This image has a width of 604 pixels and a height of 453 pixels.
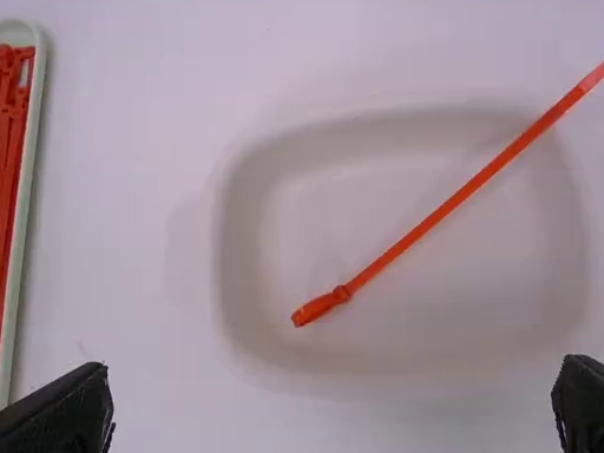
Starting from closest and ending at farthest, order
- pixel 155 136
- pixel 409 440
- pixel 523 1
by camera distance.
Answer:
pixel 409 440, pixel 523 1, pixel 155 136

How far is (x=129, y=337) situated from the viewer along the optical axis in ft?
0.969

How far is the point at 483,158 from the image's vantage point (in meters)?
0.253

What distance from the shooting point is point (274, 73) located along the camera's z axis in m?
0.308

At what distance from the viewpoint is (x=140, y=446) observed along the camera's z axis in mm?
279

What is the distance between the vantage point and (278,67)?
30.8 cm

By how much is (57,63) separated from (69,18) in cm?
3.9

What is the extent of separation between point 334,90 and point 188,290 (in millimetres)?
156

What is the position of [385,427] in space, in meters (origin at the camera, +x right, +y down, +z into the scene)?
(0.044, 0.106, 0.243)

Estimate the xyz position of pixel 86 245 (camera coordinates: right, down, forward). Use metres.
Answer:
(-0.144, 0.013, 0.319)

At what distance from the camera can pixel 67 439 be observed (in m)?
0.084

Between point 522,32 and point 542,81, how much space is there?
3.5cm

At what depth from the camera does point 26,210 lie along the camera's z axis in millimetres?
331

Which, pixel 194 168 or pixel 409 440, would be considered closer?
pixel 409 440

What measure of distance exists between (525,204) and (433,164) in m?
0.055

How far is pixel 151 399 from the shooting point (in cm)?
28.3

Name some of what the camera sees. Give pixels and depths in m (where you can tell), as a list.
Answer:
- tie (452, 202)
- dish (231, 235): 0.259 m

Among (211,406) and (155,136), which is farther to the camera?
(155,136)
